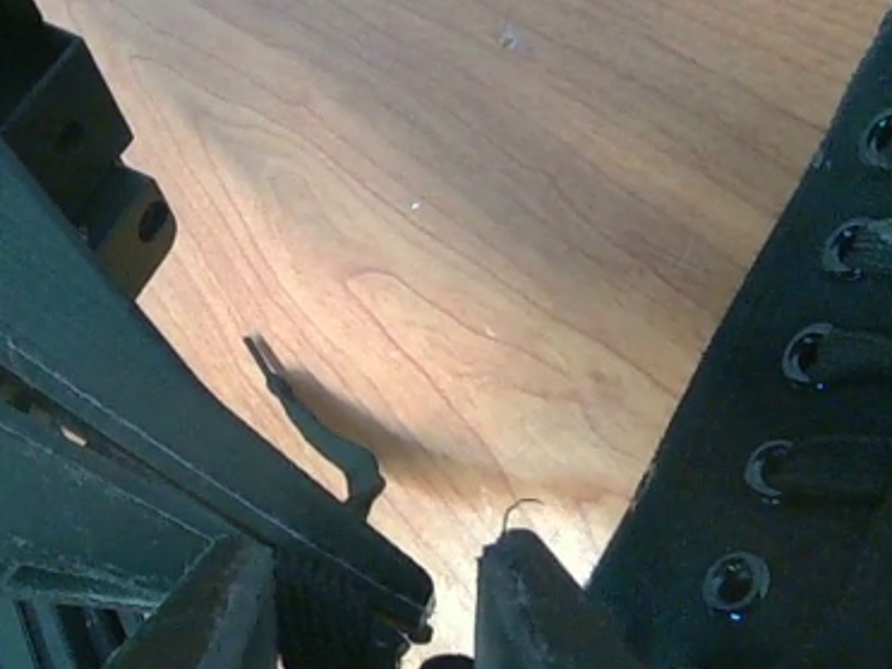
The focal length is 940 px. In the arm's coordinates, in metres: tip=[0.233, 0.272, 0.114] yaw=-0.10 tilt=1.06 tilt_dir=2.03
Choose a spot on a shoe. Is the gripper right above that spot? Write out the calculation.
Shoe: at (866, 562)
Going straight down, the gripper lands at: (413, 583)
Gap right in the image ≈ 0.033 m
Gap up in the image ≈ 0.003 m
Image right, in the arm's axes = (cos(yaw), sin(yaw)) = (cos(-0.10), sin(-0.10)) = (0.995, -0.100)
Image up, in the arm's axes = (-sin(yaw), cos(yaw)) = (0.100, 0.995)
Move = gap right × image right + gap up × image up = 0.033 × (0.995, -0.100) + 0.003 × (0.100, 0.995) = (0.033, 0.000) m
Goal = tip + move = (0.233, 0.272) + (0.033, 0.000) = (0.266, 0.272) m
Distance to move = √(0.033² + 0.000²) = 0.033 m
Lined up (within 0.02 m)? 0.033 ≥ 0.02, so no
